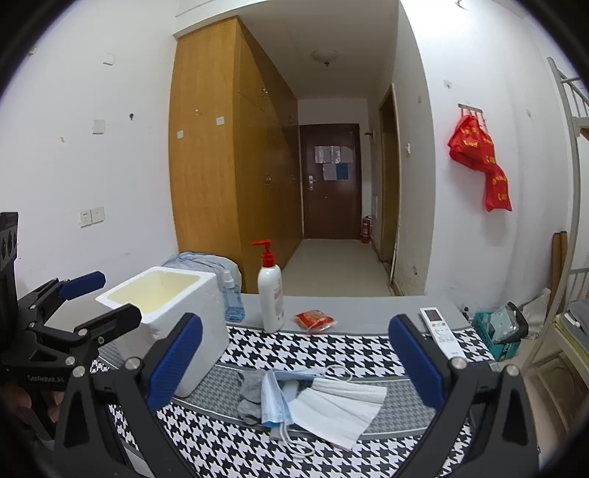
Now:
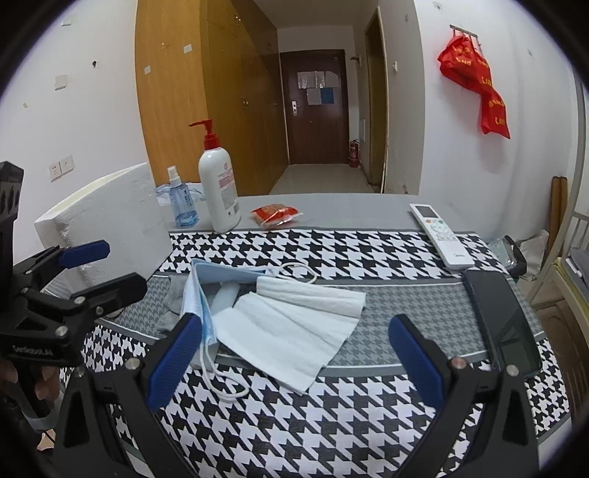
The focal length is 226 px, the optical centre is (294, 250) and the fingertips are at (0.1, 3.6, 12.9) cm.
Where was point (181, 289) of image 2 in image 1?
[255, 384]
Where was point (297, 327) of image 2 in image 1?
[342, 411]
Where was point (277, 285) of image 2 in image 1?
[327, 384]
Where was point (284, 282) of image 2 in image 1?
[332, 382]
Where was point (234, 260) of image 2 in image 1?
[287, 359]
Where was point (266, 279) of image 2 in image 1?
[320, 380]
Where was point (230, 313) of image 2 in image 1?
[295, 403]
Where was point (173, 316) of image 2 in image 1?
[249, 403]
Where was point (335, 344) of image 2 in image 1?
[367, 420]
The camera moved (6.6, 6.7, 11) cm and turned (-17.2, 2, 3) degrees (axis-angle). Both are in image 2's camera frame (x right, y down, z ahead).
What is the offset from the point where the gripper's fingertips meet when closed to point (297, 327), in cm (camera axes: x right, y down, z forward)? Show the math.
Same point in image 1: (342, 411)
Lens distortion: too large to triangulate
Depth ≈ 20.9 cm
Right of the camera ≈ 0.3 cm
Down from the camera ≈ 7.5 cm
From the fingertips = (right, down, depth) − fingertips = (0.3, 7.5, 20.9) − (0.1, 3.6, 12.9) = (0.2, 3.9, 8.0) cm
Between the fingers? no
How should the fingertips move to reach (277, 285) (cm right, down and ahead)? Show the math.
Same point in image 1: (327, 384)
Lens distortion: too large to triangulate
Depth ≈ 23.9 cm
Right of the camera = (x − centre x) × depth ÷ focal length = (277 − 294) × 23.9 ÷ 226 = -1.8 cm
Down from the camera = (y − centre y) × depth ÷ focal length = (285 − 250) × 23.9 ÷ 226 = 3.7 cm
From the fingertips = (right, down, depth) − fingertips = (-1.8, 3.7, 23.9) − (0.1, 3.6, 12.9) = (-1.9, 0.1, 11.0) cm
Between the fingers? no
